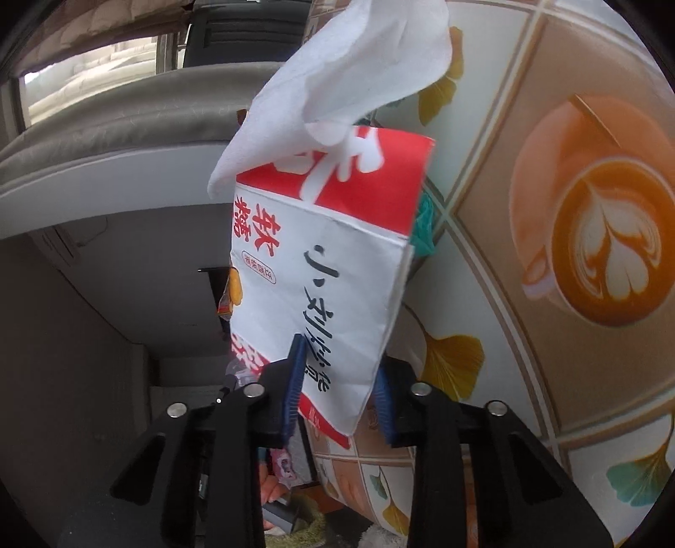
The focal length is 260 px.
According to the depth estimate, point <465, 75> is 7.2 cm from the camera.
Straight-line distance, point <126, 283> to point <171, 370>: 232.3 cm.
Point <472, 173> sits 8.5 cm from the camera.
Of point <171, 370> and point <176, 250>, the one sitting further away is point <171, 370>.
